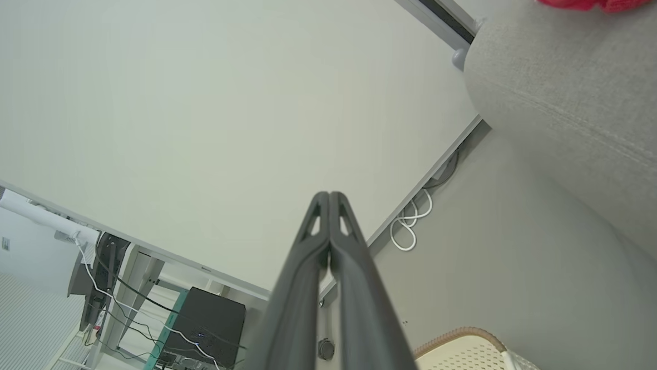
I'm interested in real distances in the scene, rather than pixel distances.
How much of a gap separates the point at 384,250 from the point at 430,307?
30.0 centimetres

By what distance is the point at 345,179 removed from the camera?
0.797 meters

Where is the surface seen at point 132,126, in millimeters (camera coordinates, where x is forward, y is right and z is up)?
(698, -507, 151)

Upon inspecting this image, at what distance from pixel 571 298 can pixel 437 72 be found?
539 millimetres

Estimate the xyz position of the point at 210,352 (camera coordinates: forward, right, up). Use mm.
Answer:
(1758, -779, -1100)

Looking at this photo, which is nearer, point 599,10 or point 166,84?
point 599,10

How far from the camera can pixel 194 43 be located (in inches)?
24.08

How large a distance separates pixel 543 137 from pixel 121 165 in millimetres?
927

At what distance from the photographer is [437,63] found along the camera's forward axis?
2.143 ft

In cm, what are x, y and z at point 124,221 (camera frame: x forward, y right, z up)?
(84.0, -63.5, -11.3)

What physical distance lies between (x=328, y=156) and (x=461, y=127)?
37.1 centimetres

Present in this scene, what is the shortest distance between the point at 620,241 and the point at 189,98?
90.0 centimetres

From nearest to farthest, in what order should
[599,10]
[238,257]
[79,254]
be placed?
[599,10] < [238,257] < [79,254]

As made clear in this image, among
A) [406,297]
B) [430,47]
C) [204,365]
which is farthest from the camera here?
[204,365]

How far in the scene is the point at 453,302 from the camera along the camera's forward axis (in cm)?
61.5

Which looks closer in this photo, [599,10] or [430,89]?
[599,10]

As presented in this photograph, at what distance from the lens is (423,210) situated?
86.1cm

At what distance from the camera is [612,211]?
0.726 ft

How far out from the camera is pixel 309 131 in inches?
28.48

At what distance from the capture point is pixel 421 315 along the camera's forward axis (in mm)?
676

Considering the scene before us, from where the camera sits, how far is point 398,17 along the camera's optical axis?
603 millimetres

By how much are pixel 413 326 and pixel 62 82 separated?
1.056 meters

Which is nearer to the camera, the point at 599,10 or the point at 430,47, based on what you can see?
the point at 599,10
